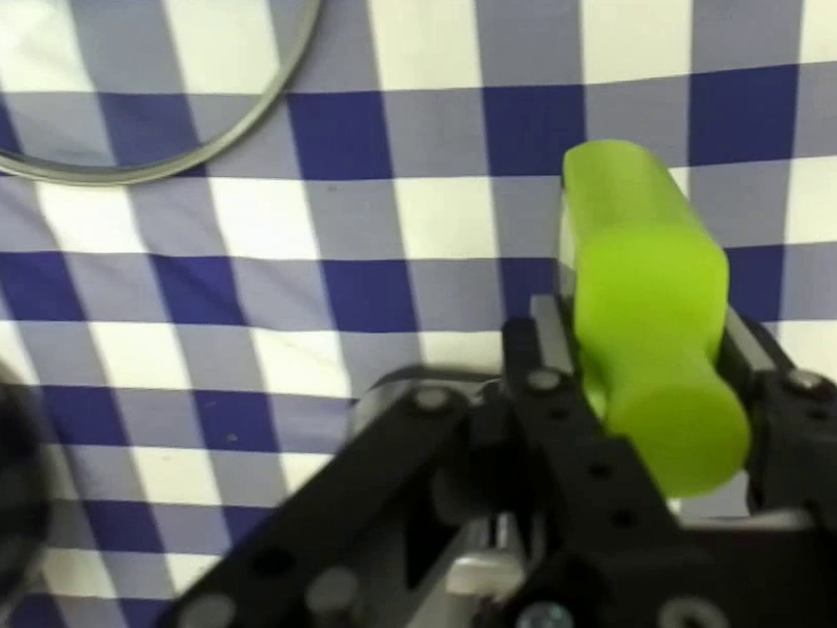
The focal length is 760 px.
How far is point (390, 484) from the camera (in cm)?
10.0
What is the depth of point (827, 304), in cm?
36.0
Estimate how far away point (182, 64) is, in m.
0.336
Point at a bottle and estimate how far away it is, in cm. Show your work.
Location: (650, 291)
Opposite edges: (573, 330), (726, 307)
Size in pixels = √((726 - 573)² + (330 - 307)²) = 155 px
Actual size ≈ 3.1 cm
Depth = focal length × actual size / size in pixels = 760 × 3.1 / 155 = 15.2 cm
